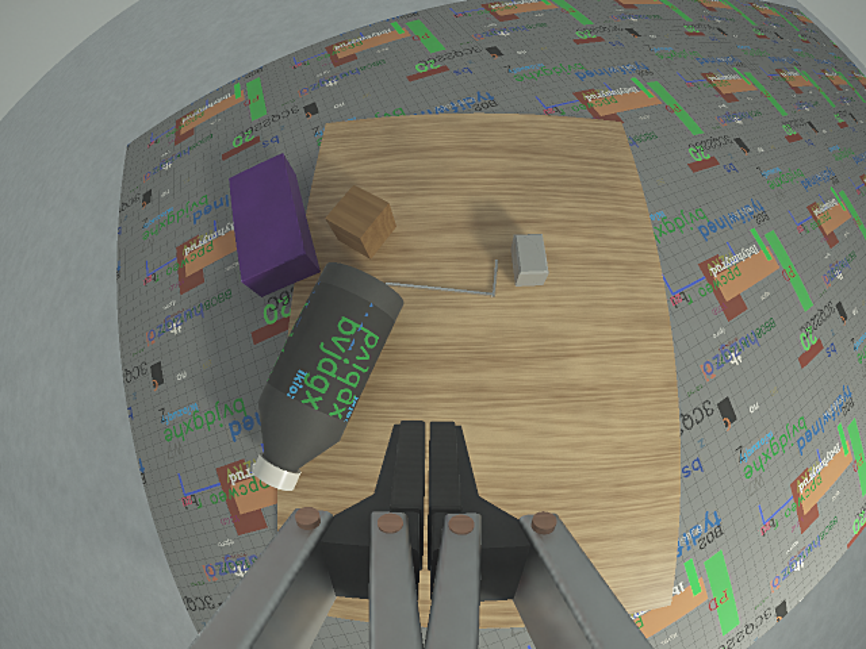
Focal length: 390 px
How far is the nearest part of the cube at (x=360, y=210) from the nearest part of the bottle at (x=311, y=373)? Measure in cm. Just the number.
3
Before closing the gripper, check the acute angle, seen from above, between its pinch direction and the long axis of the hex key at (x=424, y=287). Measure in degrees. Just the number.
7
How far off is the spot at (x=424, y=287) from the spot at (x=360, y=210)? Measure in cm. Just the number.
7
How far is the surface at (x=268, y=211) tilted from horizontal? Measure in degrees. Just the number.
0
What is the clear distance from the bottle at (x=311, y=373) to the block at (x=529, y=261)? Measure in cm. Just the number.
8
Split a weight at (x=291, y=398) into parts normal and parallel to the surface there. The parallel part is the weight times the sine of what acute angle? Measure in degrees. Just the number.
4
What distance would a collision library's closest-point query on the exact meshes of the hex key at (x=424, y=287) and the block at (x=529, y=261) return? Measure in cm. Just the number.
1
